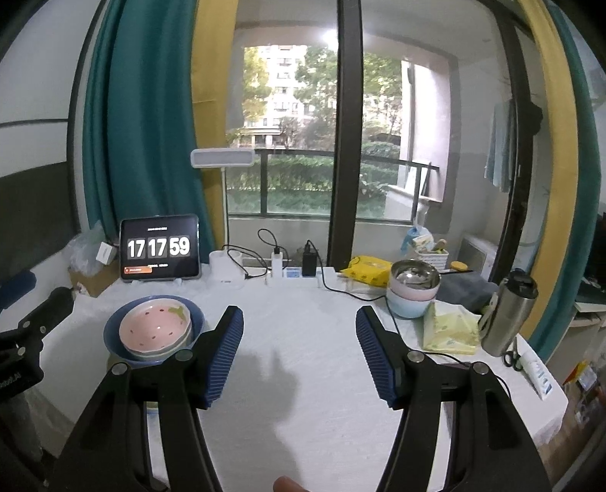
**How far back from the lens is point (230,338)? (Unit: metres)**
Depth: 0.095 metres.

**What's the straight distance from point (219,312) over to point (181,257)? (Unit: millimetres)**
I'd say 212 millimetres.

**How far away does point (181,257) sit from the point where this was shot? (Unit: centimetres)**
58.0 centimetres from the camera.

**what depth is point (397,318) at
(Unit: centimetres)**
Somewhere near 47.8 centimetres.

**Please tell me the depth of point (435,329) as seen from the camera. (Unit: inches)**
Roughly 14.3 inches.

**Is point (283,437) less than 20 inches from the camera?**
yes

